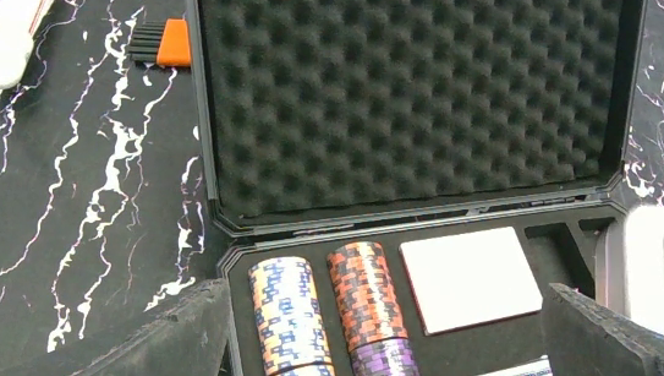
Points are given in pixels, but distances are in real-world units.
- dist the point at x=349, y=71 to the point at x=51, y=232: 9.2 in
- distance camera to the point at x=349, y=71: 14.7 in
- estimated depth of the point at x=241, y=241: 14.3 in
